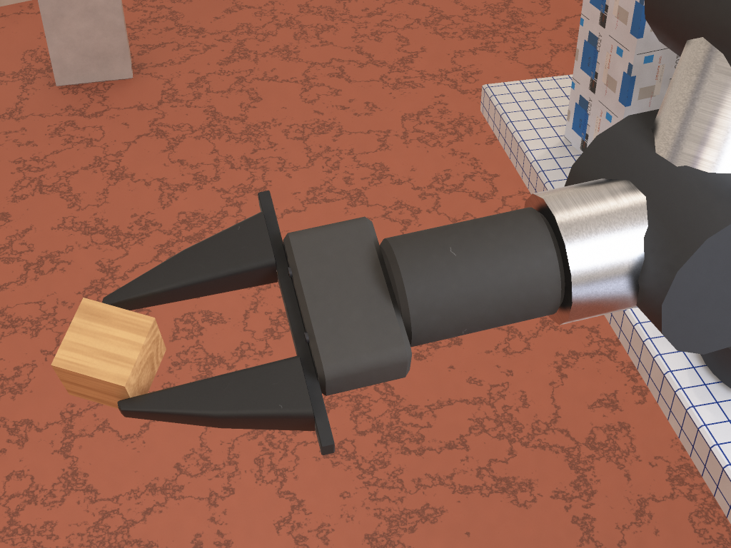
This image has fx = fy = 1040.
### Estimate how far the spot at <367, 512> lies from the block located at <108, 353> in the physical scene. (Unit: centimetres) A rough figure will do.
Around 124 centimeters.

### Estimate how far the spot at <174, 410> lies from the spot at <170, 430> in the physical scene. (Unit: centimetres) A rough figure will do.
Around 136 centimeters.

### Estimate how far the spot at <509, 230> lies from the spot at <250, 252> in the physical scene. (Unit: centimetres) A rough figure will do.
Around 12 centimeters.

### Estimate how far the spot at <566, 59> lies from the spot at <21, 17> in the physical scene. (Unit: centimetres) A rough figure will do.
Around 157 centimeters.

### From where this photo was taken, how far away is the block located at <108, 353> (centimetres)? A rough figure will do.
Around 45 centimeters.

